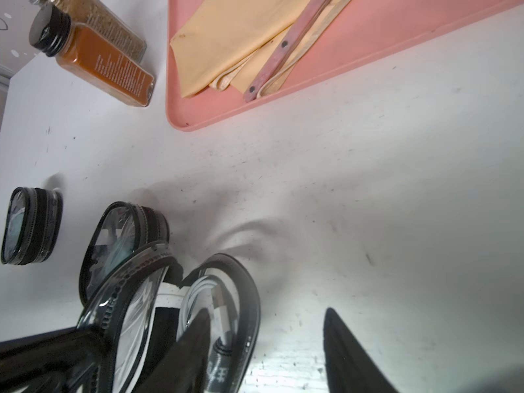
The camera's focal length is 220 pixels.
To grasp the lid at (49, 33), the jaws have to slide left.
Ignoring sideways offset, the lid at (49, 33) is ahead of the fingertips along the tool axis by 178 millimeters.
